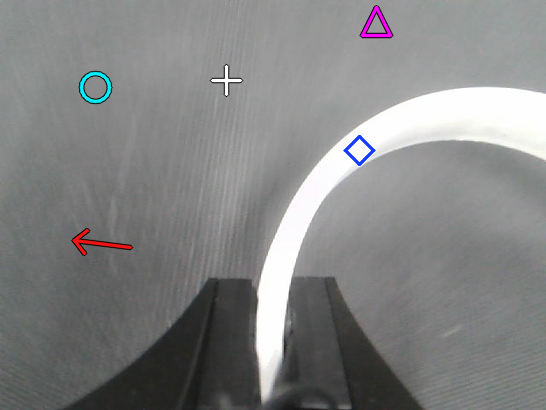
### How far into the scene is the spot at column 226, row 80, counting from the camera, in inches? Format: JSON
{"result_in": 8.5}

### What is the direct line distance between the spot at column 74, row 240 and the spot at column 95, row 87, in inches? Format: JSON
{"result_in": 3.1}

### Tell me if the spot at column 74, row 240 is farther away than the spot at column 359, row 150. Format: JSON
{"result": true}

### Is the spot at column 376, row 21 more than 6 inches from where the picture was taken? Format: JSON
{"result": true}

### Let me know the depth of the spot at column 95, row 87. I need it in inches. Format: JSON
{"result_in": 8.2}

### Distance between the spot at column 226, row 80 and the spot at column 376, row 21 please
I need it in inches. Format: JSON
{"result_in": 3.8}

